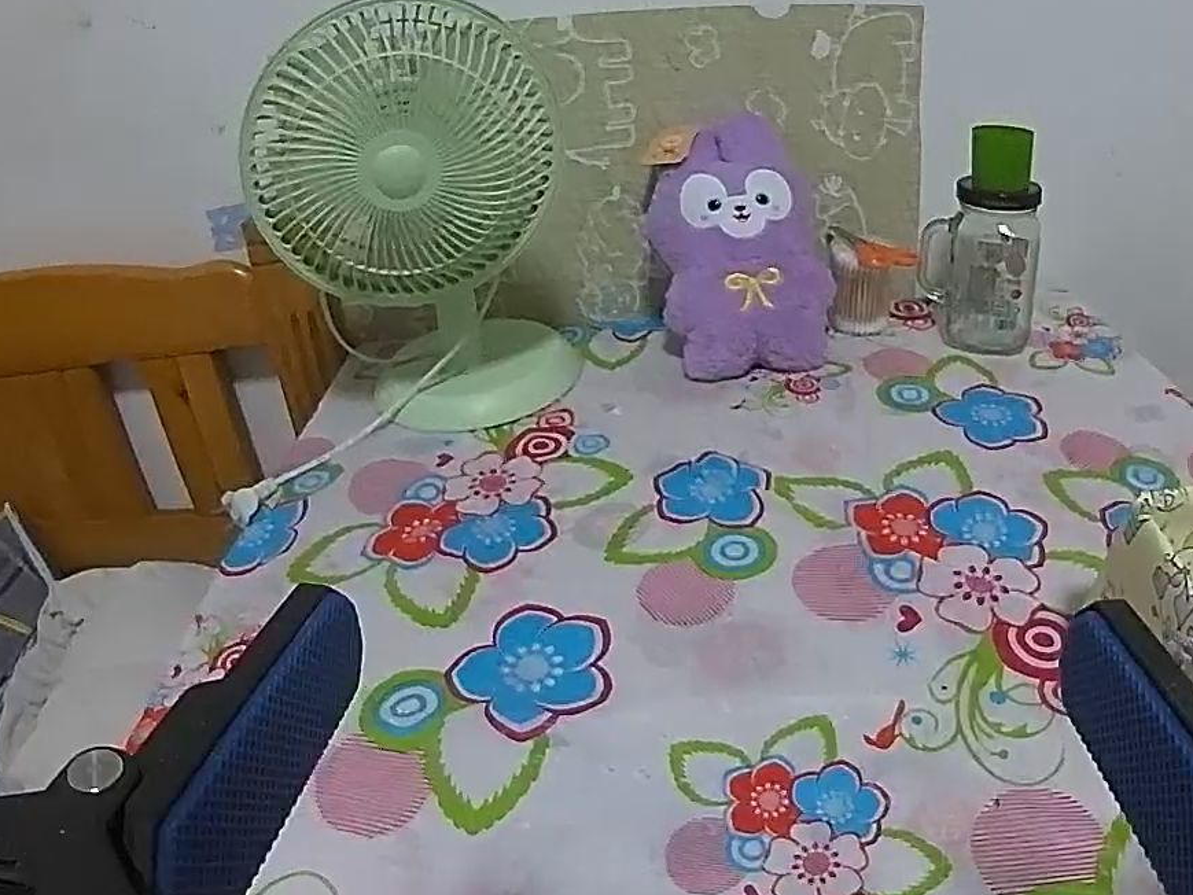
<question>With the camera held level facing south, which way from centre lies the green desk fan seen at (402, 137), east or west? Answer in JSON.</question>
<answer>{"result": "east"}</answer>
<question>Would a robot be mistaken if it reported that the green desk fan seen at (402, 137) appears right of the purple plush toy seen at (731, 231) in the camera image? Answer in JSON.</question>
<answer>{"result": "yes"}</answer>
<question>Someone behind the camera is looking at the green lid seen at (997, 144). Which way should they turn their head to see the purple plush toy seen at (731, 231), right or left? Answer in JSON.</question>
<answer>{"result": "left"}</answer>
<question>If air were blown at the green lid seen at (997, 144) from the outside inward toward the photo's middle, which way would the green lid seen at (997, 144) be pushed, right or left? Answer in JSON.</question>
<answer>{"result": "left"}</answer>
